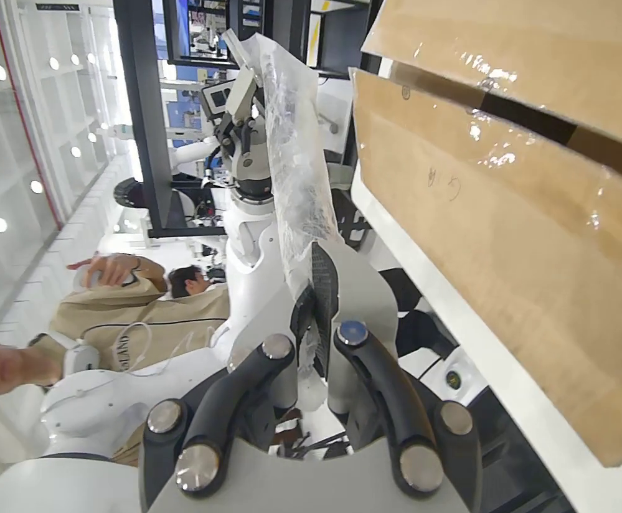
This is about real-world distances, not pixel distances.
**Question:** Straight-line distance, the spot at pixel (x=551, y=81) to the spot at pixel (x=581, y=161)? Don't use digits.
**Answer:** Four centimetres

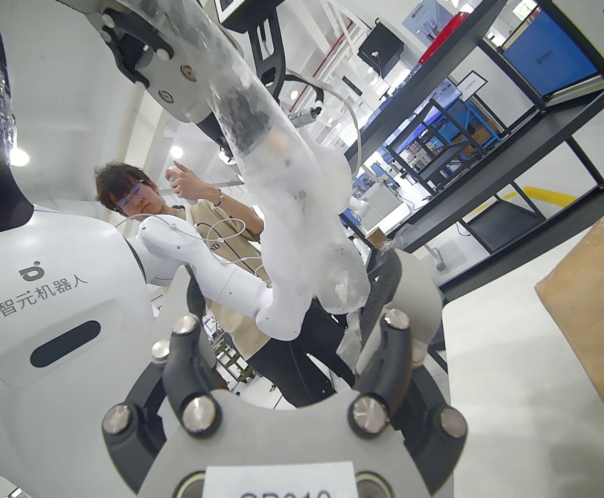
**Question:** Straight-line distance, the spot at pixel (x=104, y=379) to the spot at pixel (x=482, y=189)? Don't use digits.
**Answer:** Eighty-five centimetres

